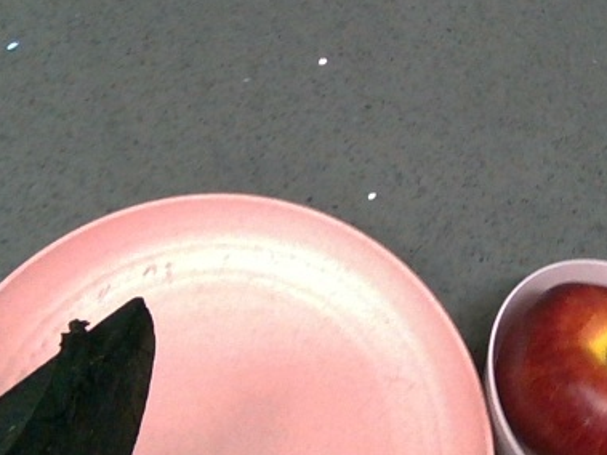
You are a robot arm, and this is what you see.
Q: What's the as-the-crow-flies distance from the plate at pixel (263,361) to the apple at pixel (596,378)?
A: Roughly 14.3 cm in a straight line.
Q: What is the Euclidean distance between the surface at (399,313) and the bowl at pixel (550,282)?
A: That's roughly 7.3 cm.
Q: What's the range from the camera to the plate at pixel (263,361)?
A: I'd estimate 29.6 cm.
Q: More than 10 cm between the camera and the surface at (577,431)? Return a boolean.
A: True
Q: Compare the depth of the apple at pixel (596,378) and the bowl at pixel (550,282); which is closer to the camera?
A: That's the apple.
